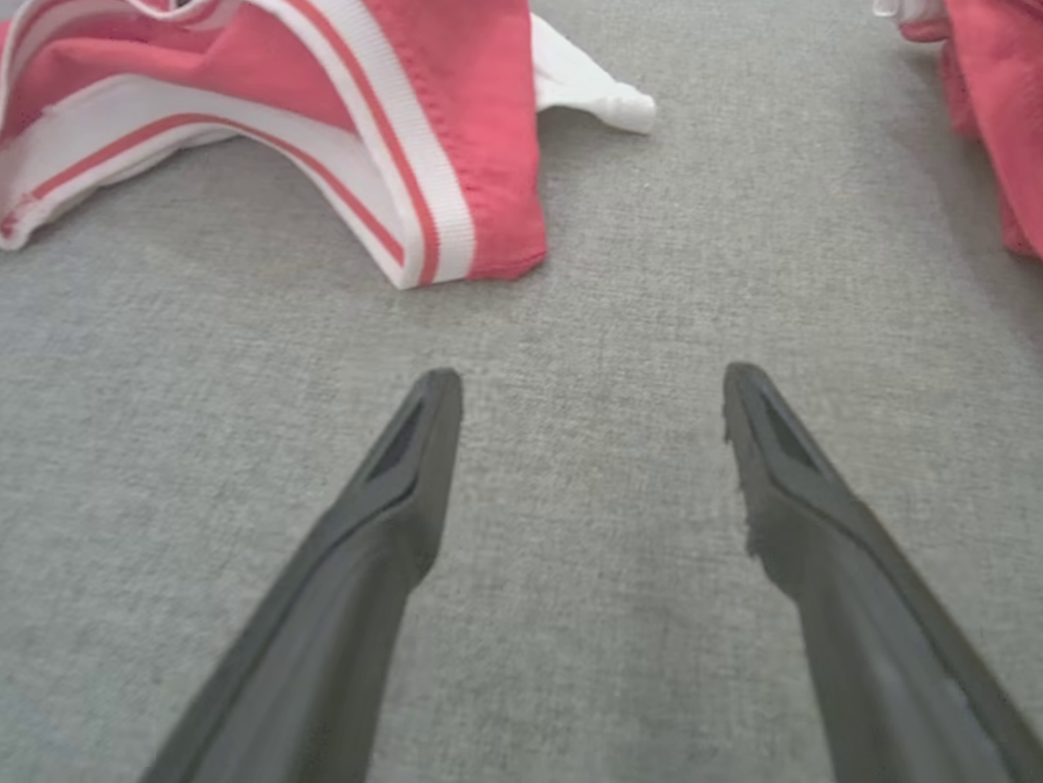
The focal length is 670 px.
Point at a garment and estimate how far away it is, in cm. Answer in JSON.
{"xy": [309, 19], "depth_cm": 14.2}
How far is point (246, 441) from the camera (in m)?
0.139
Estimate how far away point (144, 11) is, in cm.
15.8
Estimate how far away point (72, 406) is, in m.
0.142
